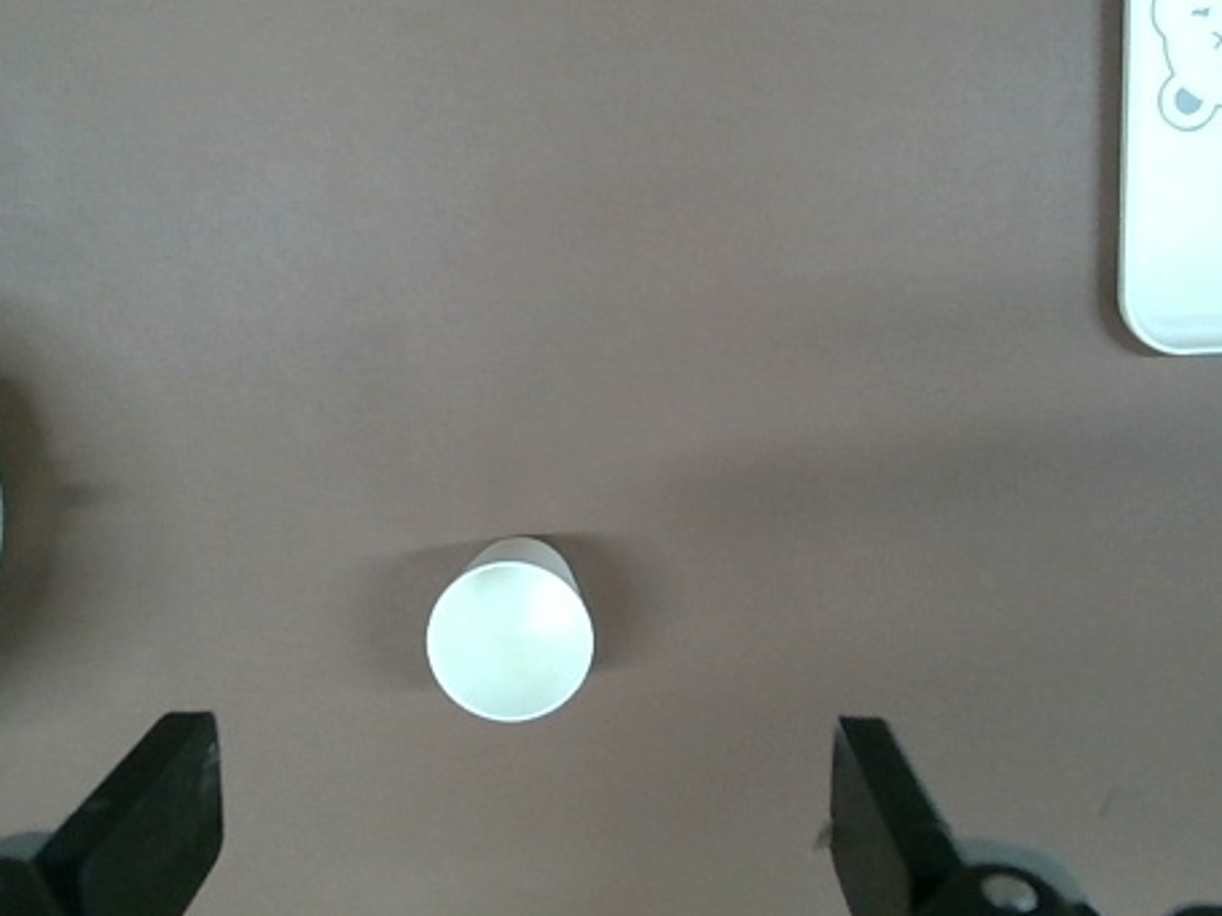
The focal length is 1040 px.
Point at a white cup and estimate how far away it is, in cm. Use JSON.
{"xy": [508, 629], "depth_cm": 48.2}
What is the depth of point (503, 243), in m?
0.54
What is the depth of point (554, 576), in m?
0.48
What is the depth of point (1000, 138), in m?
0.54
